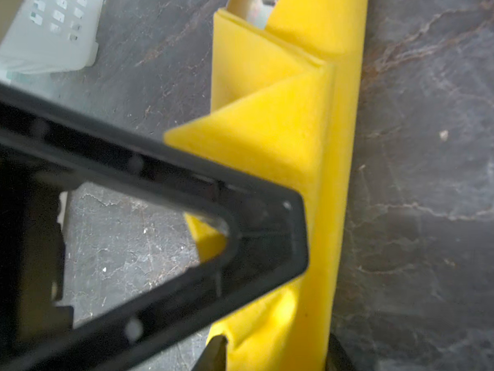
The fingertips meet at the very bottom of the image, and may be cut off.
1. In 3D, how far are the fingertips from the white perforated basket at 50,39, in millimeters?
285 mm
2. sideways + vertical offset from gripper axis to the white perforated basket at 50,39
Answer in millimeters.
left by 181 mm / up by 92 mm
